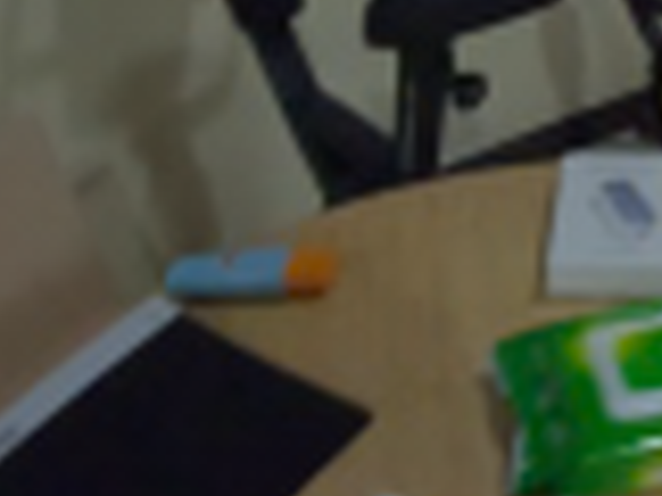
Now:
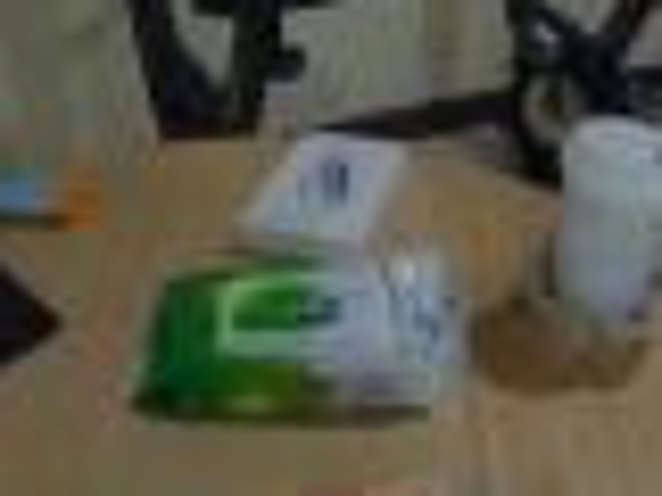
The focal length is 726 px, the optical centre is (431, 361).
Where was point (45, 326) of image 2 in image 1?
[350, 420]
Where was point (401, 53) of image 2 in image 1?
[528, 72]
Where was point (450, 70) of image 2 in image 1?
[577, 81]
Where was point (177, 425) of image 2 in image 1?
out of view
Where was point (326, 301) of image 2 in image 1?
out of view
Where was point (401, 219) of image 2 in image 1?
out of view
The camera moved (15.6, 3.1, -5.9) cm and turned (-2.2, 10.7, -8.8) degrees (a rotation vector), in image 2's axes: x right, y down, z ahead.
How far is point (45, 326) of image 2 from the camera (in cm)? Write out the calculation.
Match in image 1: (350, 420)
Lens distortion: too large to triangulate
Estimated depth ≈ 49.2 cm
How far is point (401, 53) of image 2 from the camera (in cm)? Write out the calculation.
Match in image 1: (528, 72)
Lens distortion: too large to triangulate
Estimated depth ≈ 238.8 cm
